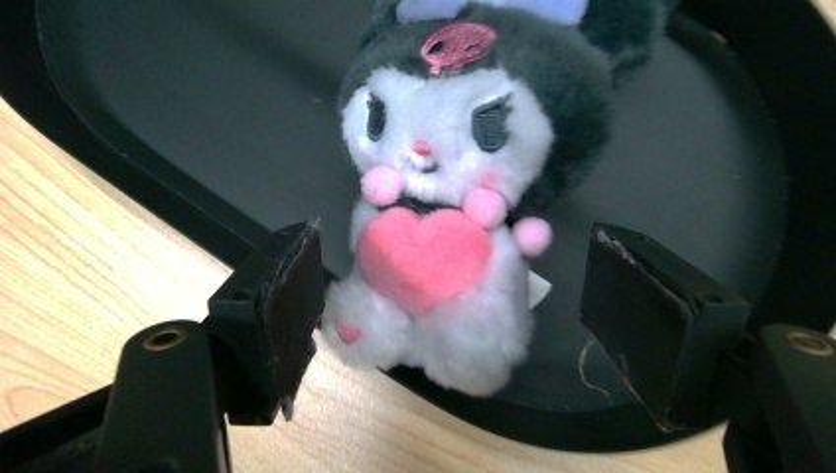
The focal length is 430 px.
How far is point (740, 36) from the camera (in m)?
0.139
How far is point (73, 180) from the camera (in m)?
0.162
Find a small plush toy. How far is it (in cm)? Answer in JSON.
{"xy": [444, 198], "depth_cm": 10.4}
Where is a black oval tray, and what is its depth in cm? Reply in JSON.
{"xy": [148, 101], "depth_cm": 16.0}
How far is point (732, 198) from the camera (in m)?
0.142
